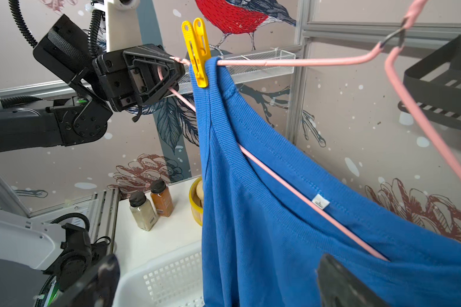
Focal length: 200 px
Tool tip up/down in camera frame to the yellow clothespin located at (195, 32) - up
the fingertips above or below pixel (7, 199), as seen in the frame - below
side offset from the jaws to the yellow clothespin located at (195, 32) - 0.8 inches left
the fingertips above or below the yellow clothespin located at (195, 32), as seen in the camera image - below
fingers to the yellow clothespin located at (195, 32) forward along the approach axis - 5.7 inches
